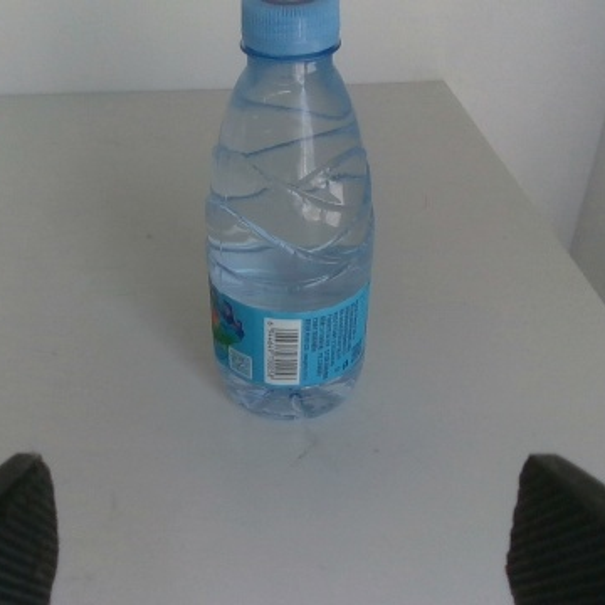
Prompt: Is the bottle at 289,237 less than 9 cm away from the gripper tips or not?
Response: No

